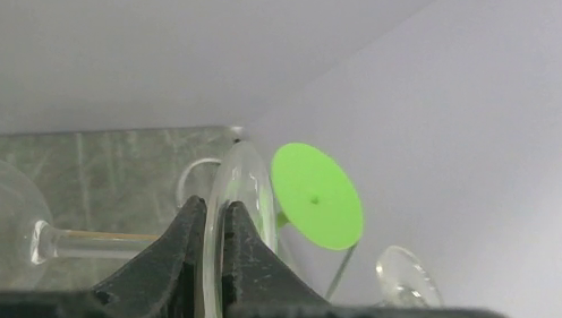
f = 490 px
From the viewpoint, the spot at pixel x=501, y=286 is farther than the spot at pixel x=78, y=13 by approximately 13 inches.
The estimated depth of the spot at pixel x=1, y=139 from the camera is 21 inches.
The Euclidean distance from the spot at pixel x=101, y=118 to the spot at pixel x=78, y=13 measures 9 inches.
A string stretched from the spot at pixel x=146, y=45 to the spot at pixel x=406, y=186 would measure 19 inches.
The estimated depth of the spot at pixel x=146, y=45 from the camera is 20 inches.
